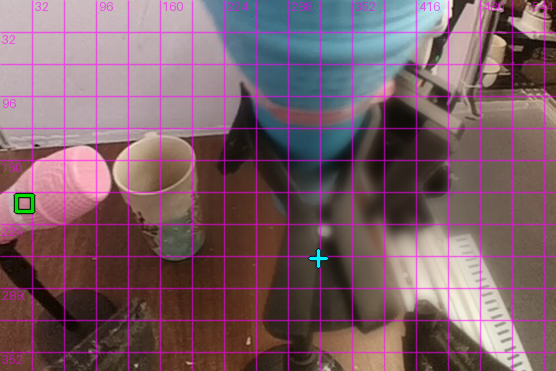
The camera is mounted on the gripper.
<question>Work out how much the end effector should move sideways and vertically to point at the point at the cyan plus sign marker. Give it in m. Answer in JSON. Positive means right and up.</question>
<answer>{"right_m": 0.011, "up_m": 0.014}</answer>
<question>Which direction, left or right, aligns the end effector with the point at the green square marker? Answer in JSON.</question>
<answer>{"value": "left"}</answer>
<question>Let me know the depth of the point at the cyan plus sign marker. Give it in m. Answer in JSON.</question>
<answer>{"value_m": 0.098}</answer>
